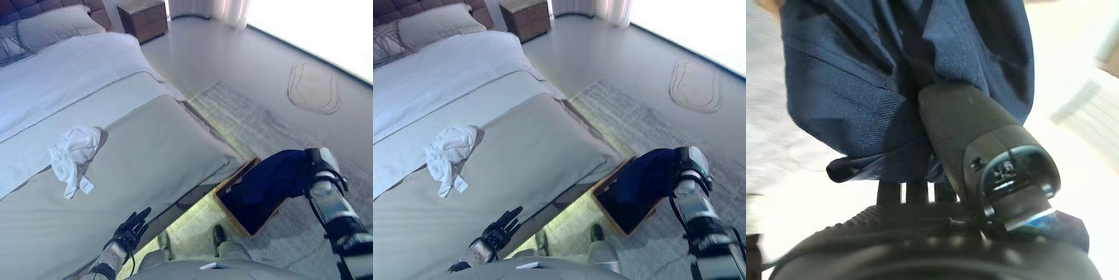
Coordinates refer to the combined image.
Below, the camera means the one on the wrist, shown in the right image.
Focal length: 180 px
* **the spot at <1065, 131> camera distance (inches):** 97.5
